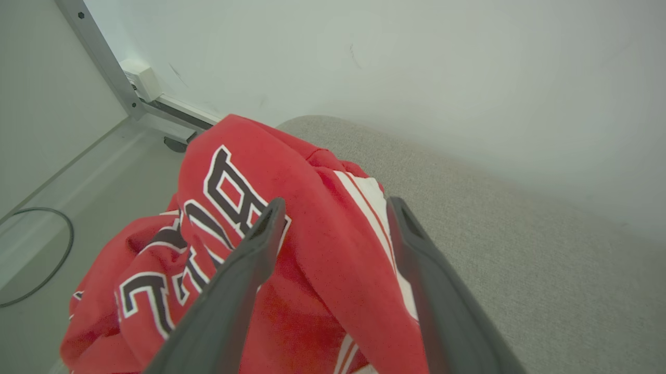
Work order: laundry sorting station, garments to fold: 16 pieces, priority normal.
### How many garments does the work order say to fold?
16 pieces

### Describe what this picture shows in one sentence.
Two gripper fingers reach toward a bunched-up red garment with black-and-white lettering, lying on a grey surface beside a pale upright panel.

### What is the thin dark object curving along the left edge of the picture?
It looks like a thin dark cable or cord.

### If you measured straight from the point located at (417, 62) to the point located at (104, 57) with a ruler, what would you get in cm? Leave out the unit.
68.8

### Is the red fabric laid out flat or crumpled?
Crumpled

